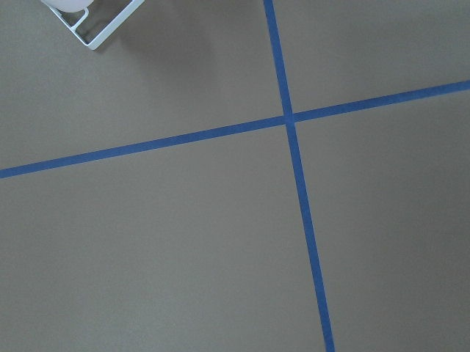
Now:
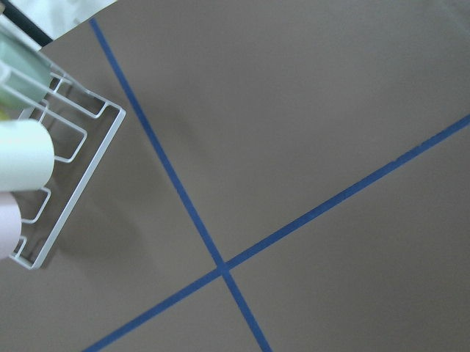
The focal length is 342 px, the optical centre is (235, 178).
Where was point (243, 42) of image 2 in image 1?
out of view
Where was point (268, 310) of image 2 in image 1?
[319, 173]
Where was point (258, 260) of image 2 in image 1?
[327, 123]
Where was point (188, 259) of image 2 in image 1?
[256, 97]
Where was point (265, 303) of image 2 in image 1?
[318, 166]
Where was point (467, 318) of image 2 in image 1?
out of view
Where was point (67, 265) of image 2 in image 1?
[125, 59]
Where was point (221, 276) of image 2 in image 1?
[284, 125]
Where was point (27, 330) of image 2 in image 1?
[66, 111]
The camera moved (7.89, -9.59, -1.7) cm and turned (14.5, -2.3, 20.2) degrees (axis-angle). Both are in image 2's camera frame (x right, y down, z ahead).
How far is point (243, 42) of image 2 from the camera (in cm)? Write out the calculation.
In image 1: out of view, so can't triangulate
Estimated depth ≈ 44.8 cm
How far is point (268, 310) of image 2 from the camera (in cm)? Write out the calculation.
In image 1: (319, 173)
Lens distortion: small
Corrected for the turn = (319, 173) rotated by (-14.5, 2.3, -20.2) degrees = (343, 227)
Disparity in y = 227 - 310 = -83 px
Pixels from centre = 227 - 178 = 49 px
Depth = (focal length × move down - pixels from centre × move ahead) / disparity = (342 × (-9.59) - 49 × (-1.7)) / (-83) = (-3279.78 - (-83.3)) / (-83) = -3196.48 / (-83) = 38.5 cm
